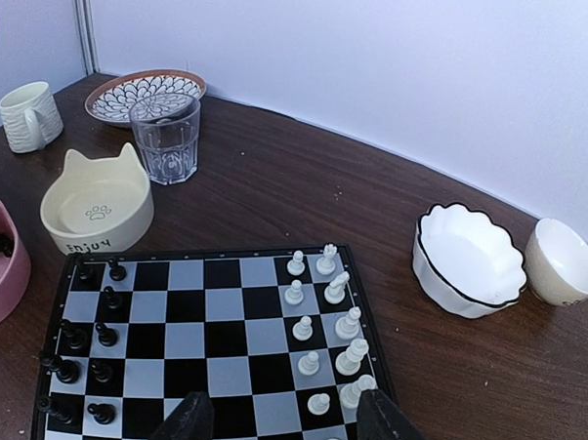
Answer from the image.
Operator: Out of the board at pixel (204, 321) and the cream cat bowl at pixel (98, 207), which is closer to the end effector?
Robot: board
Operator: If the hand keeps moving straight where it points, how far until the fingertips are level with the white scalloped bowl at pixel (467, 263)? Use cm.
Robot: 23.6
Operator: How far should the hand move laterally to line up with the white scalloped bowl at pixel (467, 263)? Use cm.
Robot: right 21.3
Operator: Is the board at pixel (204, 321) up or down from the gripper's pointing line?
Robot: down
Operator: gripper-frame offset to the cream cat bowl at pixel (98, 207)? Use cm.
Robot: left 20.9, down 2.3, forward 25.7
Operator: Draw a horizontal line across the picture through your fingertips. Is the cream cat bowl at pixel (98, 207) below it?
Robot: no
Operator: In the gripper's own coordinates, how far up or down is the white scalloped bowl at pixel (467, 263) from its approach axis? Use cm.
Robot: down 8.4
